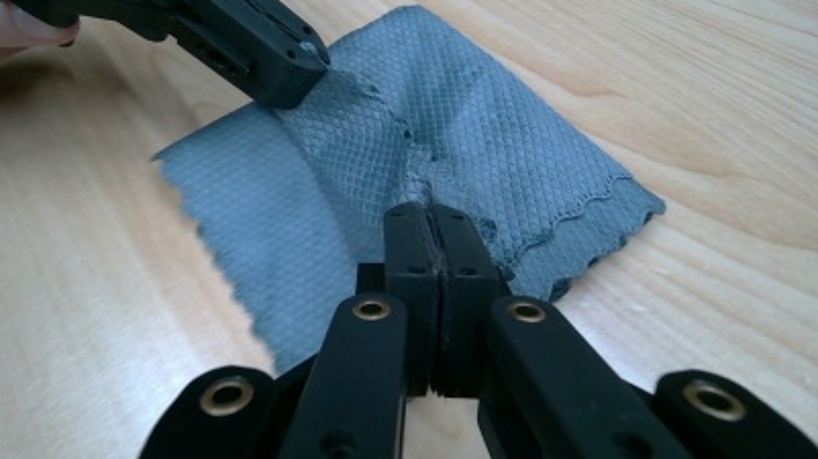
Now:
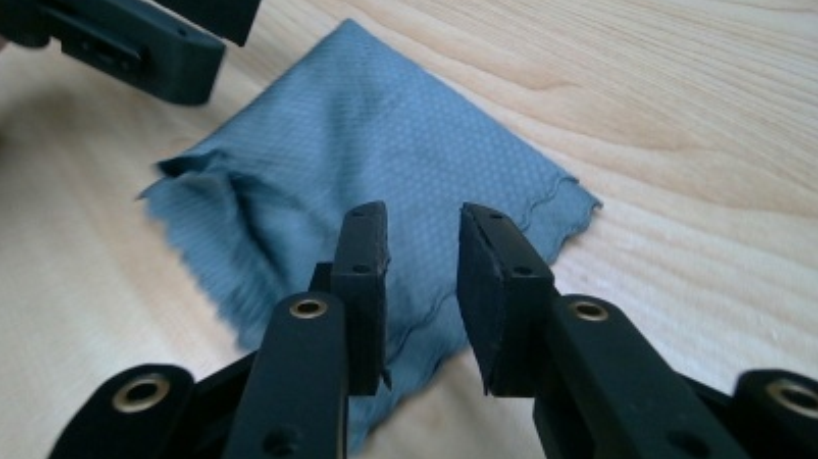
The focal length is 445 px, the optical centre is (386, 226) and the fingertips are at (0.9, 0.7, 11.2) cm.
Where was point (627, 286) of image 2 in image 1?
[661, 312]
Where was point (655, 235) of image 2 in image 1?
[693, 262]
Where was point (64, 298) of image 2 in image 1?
[70, 260]
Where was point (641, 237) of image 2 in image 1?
[678, 263]
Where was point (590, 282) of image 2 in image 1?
[623, 304]
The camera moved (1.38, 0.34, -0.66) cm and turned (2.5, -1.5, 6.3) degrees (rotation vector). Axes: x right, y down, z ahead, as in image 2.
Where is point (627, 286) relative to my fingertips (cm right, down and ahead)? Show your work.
In image 1: (661, 312)
Lens distortion: small
Corrected for the turn = (661, 312) rotated by (-2.5, 1.5, -6.3) degrees = (689, 302)
Disparity in x = 689 - 627 = 62 px
Pixels from centre = 689 - 386 = 303 px
Depth = (focal length · move right - pixels from centre · move ahead) / disparity = (445 · 1.38 - 303 · (-0.66)) / 62 = (614.1 - (-199.98)) / 62 = 814.08 / 62 = 13.1 cm
Right of the camera = (x - centre x) · depth / focal length = (627 - 386) · 13.1 / 445 = 7.1 cm
Down from the camera = (y - centre y) · depth / focal length = (286 - 226) · 13.1 / 445 = 1.8 cm
Offset = (right, down, depth) - fingertips = (7.1, 1.8, 13.1) - (0.9, 0.7, 11.2) = (6.2, 1.1, 1.9) cm
Would the fingertips close on that exact spot? no
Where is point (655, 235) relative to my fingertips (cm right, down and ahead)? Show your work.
In image 1: (693, 262)
Lens distortion: small
Corrected for the turn = (693, 262) rotated by (-2.5, 1.5, -6.3) degrees = (715, 247)
Disparity in x = 715 - 655 = 60 px
Pixels from centre = 715 - 386 = 329 px
Depth = (focal length · move right - pixels from centre · move ahead) / disparity = (445 · 1.38 - 329 · (-0.66)) / 60 = (614.1 - (-217.14)) / 60 = 831.24 / 60 = 13.9 cm
Right of the camera = (x - centre x) · depth / focal length = (655 - 386) · 13.9 / 445 = 8.4 cm
Down from the camera = (y - centre y) · depth / focal length = (235 - 226) · 13.9 / 445 = 0.3 cm
Offset = (right, down, depth) - fingertips = (8.4, 0.3, 13.9) - (0.9, 0.7, 11.2) = (7.5, -0.4, 2.7) cm
Would the fingertips close on that exact spot? no
